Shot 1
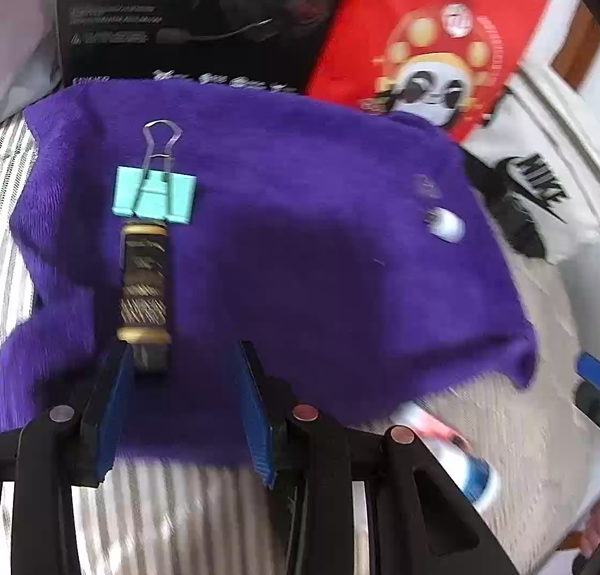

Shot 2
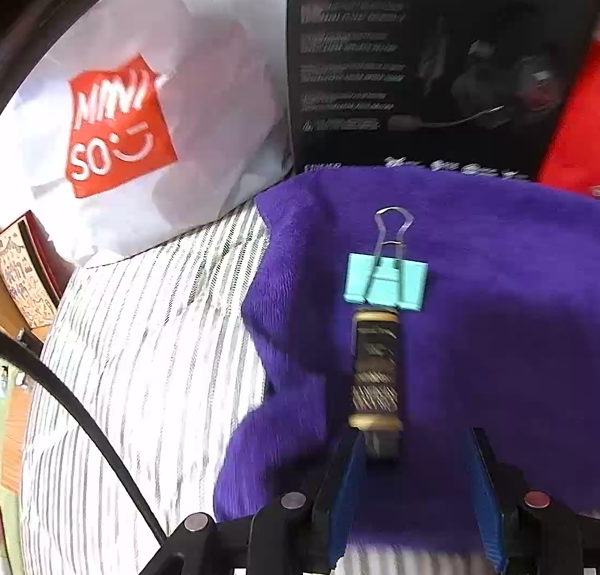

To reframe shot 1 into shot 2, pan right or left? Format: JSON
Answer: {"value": "left"}
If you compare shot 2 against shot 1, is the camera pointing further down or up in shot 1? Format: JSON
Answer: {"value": "down"}
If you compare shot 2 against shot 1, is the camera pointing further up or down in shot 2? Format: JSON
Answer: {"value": "up"}
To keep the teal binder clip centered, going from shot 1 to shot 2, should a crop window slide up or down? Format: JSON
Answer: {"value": "down"}
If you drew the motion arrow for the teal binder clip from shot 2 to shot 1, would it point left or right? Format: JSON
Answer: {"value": "left"}
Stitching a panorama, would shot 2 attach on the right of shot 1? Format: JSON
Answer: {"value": "no"}
